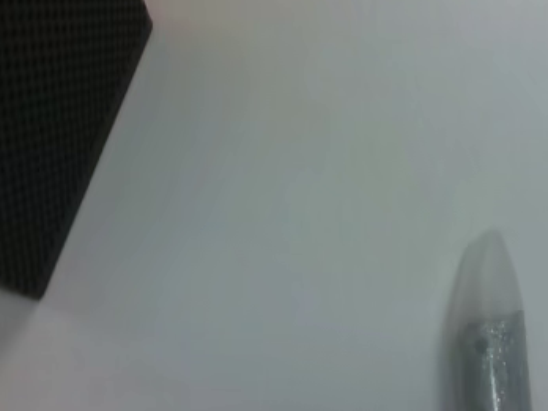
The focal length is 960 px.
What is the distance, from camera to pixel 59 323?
211 mm

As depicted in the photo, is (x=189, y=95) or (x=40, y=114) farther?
(x=189, y=95)

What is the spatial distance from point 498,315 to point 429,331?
0.015 m

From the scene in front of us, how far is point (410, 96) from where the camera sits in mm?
221

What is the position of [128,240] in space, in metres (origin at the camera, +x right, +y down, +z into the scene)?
(-0.033, 0.008, 0.216)

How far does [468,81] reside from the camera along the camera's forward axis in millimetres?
221

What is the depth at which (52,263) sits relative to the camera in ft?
0.696

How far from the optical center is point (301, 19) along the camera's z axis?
22.7cm

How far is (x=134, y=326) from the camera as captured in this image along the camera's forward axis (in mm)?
210

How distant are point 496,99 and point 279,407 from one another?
0.279 feet

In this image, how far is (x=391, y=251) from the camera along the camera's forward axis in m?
0.212

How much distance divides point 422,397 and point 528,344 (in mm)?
25

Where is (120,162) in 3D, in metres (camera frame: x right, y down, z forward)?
(-0.035, -0.010, 0.220)

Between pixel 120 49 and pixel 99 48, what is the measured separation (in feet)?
0.039

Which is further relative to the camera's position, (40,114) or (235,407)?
(235,407)

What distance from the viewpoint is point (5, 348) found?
211 mm

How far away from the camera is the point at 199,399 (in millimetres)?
206

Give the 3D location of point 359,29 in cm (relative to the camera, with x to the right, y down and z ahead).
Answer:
(2.0, -4.2, 22.6)

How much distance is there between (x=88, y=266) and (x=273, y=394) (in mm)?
50
